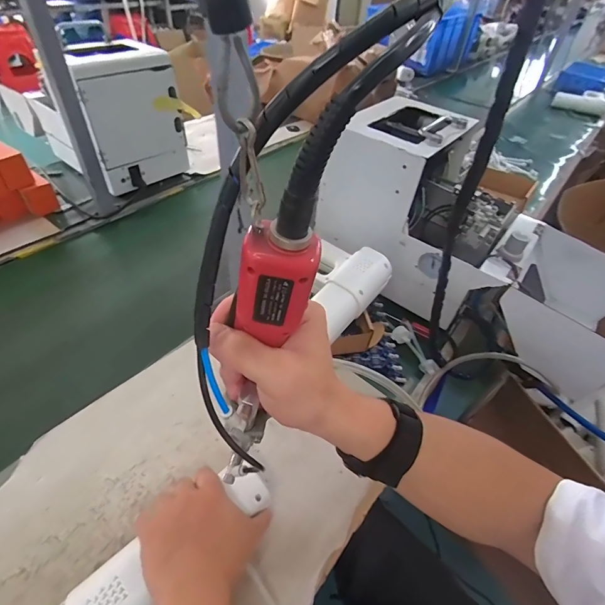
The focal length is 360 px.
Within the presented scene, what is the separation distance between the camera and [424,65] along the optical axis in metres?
1.843

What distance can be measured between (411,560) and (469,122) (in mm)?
712

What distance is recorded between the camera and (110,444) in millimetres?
464

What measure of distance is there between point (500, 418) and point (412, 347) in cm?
34.7

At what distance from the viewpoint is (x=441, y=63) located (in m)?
1.889

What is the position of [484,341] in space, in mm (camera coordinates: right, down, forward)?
(331, 72, 664)

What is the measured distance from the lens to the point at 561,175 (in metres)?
1.399

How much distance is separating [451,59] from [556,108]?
596 mm

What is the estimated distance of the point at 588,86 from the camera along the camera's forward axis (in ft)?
6.634

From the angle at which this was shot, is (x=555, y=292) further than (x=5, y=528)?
Yes

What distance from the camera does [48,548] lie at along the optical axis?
0.384 m

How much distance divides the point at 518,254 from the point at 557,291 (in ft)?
0.711

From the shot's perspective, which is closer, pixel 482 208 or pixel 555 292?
pixel 482 208

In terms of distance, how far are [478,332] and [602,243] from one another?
133.1 centimetres

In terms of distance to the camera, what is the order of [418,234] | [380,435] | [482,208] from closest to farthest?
[380,435]
[482,208]
[418,234]

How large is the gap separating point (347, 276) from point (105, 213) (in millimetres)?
601

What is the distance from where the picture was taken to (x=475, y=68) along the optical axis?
7.222 ft

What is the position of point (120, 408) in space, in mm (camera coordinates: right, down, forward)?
(-248, 144, 497)

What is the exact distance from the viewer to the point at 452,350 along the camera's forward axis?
24.70 inches

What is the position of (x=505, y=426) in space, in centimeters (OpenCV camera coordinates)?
(43.6, 26.6, 78.3)

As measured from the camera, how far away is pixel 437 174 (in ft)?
1.991

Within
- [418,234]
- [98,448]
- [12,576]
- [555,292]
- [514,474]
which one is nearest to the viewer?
[514,474]

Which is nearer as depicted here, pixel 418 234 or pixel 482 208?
pixel 482 208
